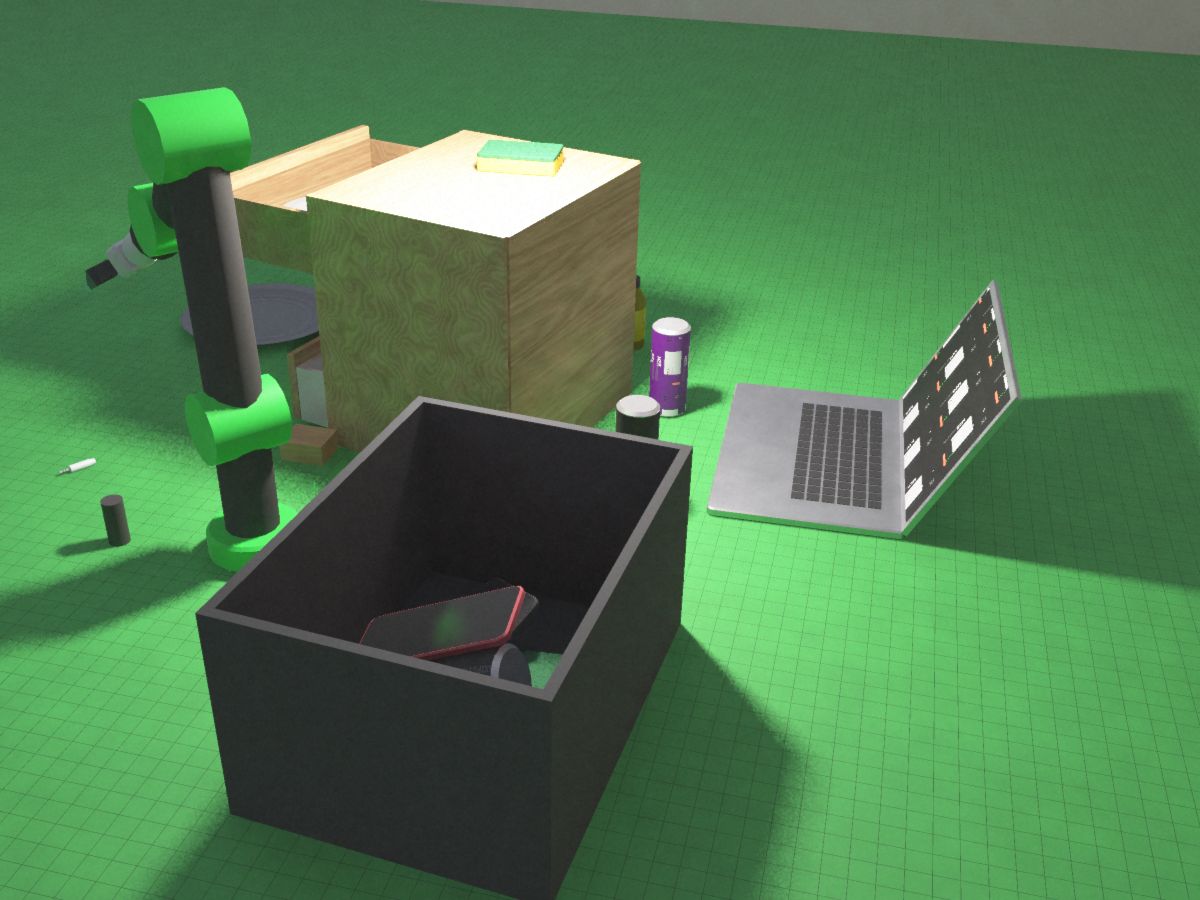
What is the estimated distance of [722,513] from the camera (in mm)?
1510

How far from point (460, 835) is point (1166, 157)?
2.634 m

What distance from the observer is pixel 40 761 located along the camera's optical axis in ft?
3.701

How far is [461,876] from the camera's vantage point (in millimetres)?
1016

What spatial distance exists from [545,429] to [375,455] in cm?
17.4

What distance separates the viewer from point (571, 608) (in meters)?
1.342

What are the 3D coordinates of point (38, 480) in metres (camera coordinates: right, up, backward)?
(-0.708, -0.038, -1.551)

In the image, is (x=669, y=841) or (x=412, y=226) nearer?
(x=669, y=841)

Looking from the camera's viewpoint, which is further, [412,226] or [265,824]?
[412,226]

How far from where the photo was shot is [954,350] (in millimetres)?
1653

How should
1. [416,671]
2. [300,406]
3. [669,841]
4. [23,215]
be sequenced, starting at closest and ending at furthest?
[416,671]
[669,841]
[300,406]
[23,215]

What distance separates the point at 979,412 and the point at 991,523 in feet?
0.523

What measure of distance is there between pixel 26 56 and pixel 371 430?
2641 millimetres

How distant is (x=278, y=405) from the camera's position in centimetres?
133.3

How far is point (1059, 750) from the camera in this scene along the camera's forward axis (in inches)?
46.14

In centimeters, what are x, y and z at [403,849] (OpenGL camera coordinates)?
(-16.4, -33.3, -102.4)

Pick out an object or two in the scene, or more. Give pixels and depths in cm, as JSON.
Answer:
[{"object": "can", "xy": [670, 365], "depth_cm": 169.0}, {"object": "phone", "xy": [448, 626], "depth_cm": 105.0}]

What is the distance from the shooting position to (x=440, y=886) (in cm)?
101.6
